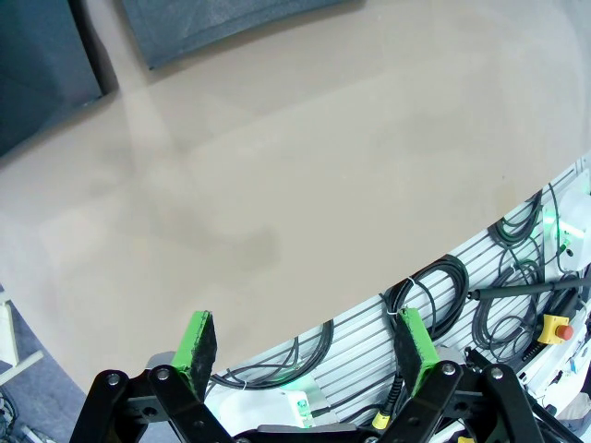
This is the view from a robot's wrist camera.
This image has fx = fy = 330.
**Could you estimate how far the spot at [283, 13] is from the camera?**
Roughly 21.3 centimetres.

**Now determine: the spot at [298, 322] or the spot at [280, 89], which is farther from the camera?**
Looks like the spot at [298, 322].

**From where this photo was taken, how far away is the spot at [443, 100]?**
I'd estimate 32.3 centimetres.

